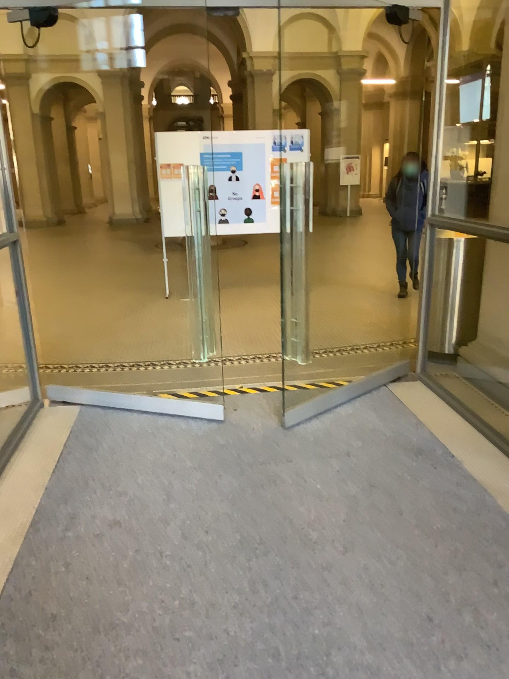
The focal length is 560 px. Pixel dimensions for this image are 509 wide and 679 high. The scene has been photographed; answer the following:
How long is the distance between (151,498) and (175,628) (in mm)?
827

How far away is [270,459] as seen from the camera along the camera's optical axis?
3025 millimetres

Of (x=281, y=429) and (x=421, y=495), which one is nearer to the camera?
(x=421, y=495)

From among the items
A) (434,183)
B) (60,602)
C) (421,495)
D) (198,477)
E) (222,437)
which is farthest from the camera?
(434,183)

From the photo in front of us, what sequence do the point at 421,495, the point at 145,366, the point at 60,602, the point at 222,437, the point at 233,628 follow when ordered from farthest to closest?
the point at 145,366 > the point at 222,437 > the point at 421,495 > the point at 60,602 > the point at 233,628

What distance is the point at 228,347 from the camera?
15.6 ft

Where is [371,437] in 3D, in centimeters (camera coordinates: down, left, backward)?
(61, -68, -322)

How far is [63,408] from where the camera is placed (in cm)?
373

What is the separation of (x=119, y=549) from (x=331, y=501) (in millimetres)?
973

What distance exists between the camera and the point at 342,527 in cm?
243

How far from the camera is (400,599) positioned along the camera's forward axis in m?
2.01

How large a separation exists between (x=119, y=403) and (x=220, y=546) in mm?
1653

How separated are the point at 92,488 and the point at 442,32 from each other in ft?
11.1

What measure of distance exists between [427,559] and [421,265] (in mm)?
2230

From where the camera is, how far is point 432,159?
3.71m

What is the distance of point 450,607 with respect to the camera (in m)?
1.97

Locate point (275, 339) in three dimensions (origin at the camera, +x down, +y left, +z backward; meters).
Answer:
(0.07, -0.20, -4.95)

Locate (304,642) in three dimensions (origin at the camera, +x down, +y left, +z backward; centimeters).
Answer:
(102, -17, -184)

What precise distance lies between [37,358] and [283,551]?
3.01 m

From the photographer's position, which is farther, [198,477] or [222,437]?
[222,437]

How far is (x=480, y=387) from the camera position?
12.7ft

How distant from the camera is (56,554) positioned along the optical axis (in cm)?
230

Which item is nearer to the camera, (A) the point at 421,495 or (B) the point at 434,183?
(A) the point at 421,495
